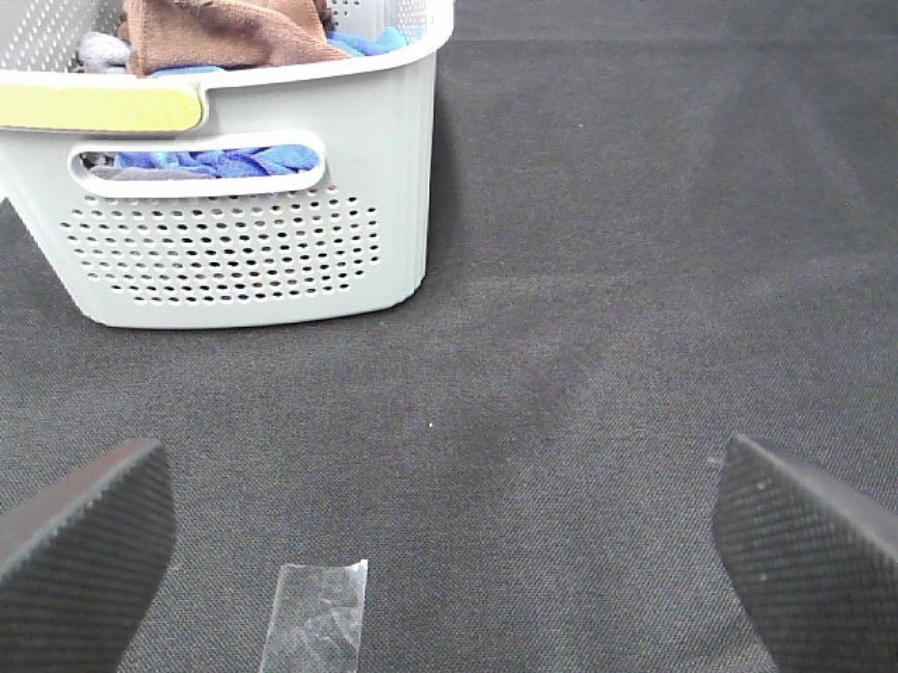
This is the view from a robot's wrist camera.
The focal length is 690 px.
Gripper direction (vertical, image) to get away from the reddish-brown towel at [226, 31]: down.
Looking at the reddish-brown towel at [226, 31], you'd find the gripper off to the right in this shot.
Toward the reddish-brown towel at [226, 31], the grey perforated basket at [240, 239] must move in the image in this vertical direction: up.
